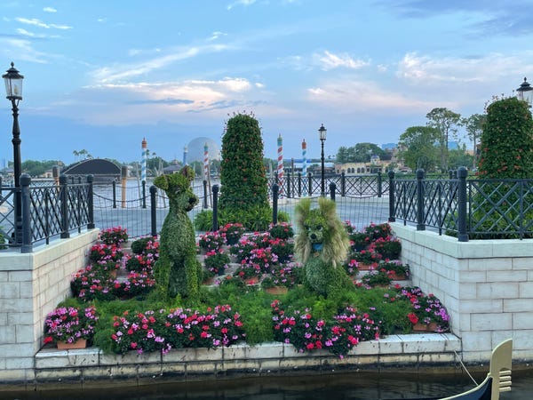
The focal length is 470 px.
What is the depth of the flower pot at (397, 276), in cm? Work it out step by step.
Endpoints: (388, 275), (407, 278)
Actual size ≈ 36.5 cm
Size in pixels = sqrt((407 - 388)^2 + (278 - 275)^2) = 19 px
Distance = focal length * actual size / size in pixels = 470 * 36.5 / 19 = 902.9 cm
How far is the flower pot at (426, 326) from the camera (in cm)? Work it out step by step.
Endpoints: (413, 327), (437, 327)
Actual size ≈ 37.2 cm
Size in pixels = 437 - 413 = 24 px
Distance = focal length * actual size / size in pixels = 470 * 37.2 / 24 = 728.5 cm
